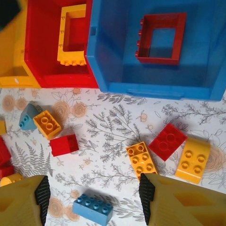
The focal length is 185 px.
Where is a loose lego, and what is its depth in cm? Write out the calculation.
Location: (65, 144)
Edges: (51, 148), (77, 142)
Span in pixels = sqrt((77 - 51)^2 + (148 - 142)^2) = 27 px
Actual span: about 4.9 cm
Depth = focal length * actual span / span in pixels = 185 * 4.9 / 27 = 33.6 cm
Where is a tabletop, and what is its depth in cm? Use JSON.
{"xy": [105, 126], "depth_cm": 32.9}
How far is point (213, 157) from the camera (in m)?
0.260
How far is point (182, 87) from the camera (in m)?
0.227
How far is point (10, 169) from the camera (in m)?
0.411
